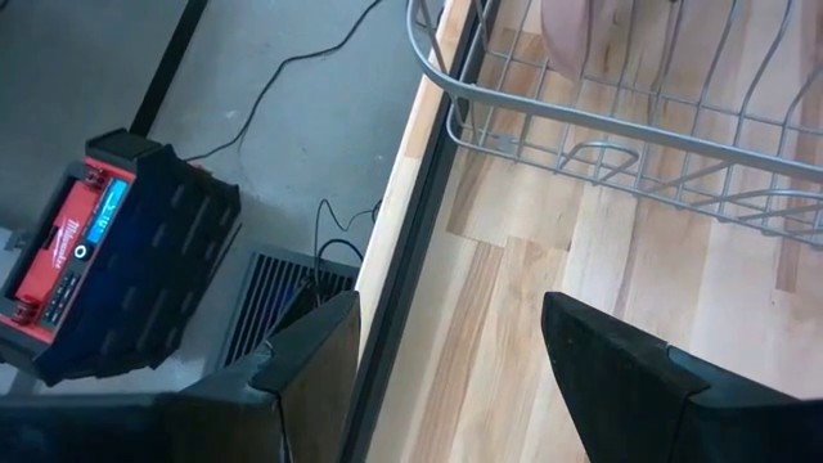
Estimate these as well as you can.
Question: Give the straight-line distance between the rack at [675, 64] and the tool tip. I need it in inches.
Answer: 12.2 in

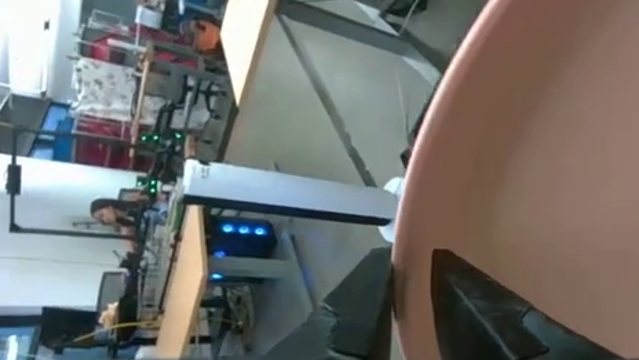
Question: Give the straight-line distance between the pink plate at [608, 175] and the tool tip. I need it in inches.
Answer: 2.5 in

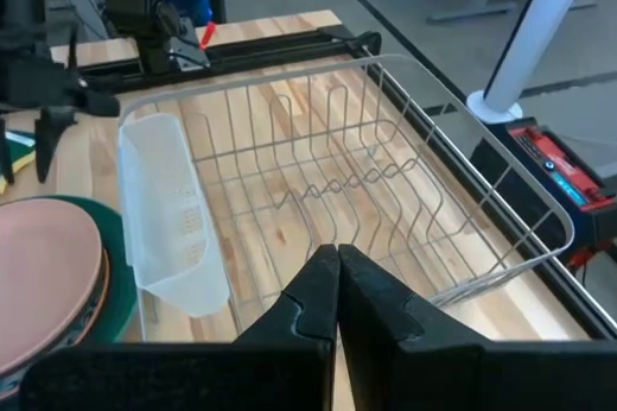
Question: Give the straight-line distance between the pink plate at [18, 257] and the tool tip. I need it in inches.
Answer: 17.4 in

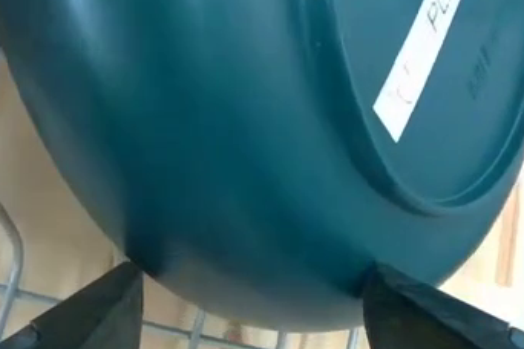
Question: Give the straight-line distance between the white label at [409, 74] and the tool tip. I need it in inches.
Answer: 2.4 in

